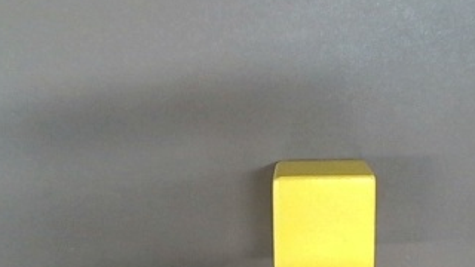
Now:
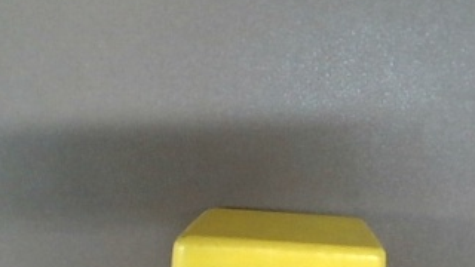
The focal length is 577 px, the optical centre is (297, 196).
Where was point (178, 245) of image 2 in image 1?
[275, 180]
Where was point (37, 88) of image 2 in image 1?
[179, 102]
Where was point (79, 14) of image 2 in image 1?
[199, 59]
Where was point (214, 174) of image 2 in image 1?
[280, 141]
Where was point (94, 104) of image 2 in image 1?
[211, 108]
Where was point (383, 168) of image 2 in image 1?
[373, 130]
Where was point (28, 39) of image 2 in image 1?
[172, 76]
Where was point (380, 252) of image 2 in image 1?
[372, 176]
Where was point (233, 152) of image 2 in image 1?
[290, 128]
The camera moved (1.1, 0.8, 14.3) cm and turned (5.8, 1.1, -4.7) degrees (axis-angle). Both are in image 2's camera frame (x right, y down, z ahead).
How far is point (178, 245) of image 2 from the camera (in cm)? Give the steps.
Match in image 1: (275, 180)
Lens distortion: small
Corrected for the turn = (275, 180) rotated by (-5.8, -1.1, 4.7) degrees = (263, 236)
Disparity in x = 263 − 178 = 85 px
Pixels from centre = 263 − 297 = -34 px
Depth = (focal length × move right − pixels from centre × move ahead) ÷ disparity = (577 × 1.1 − (-34) × 14.3) ÷ 85 = (634.7 − (-486.2)) ÷ 85 = 1120.9 ÷ 85 = 13.2 cm
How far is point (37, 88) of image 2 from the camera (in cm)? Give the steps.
Match in image 1: (179, 102)
Lens distortion: small
Corrected for the turn = (179, 102) rotated by (-5.8, -1.1, 4.7) degrees = (175, 151)
Disparity in x = 175 − 37 = 138 px
Pixels from centre = 175 − 297 = -122 px
Depth = (focal length × move right − pixels from centre × move ahead) ÷ disparity = (577 × 1.1 − (-122) × 14.3) ÷ 138 = (634.7 − (-1744.6)) ÷ 138 = 2379.3 ÷ 138 = 17.2 cm
